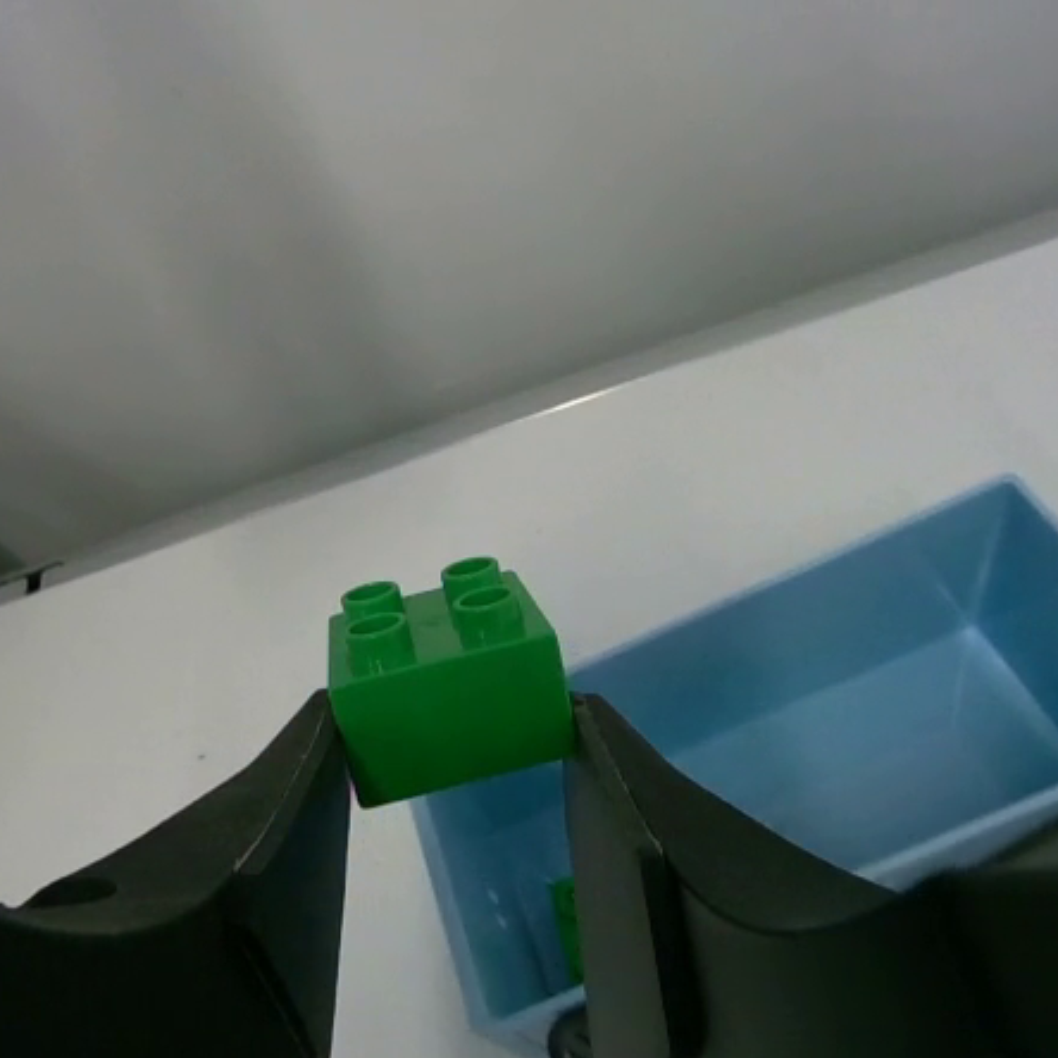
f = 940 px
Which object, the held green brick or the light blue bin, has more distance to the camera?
The light blue bin
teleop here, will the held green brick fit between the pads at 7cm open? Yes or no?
Yes
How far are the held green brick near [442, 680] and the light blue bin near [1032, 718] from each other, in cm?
~20.8cm
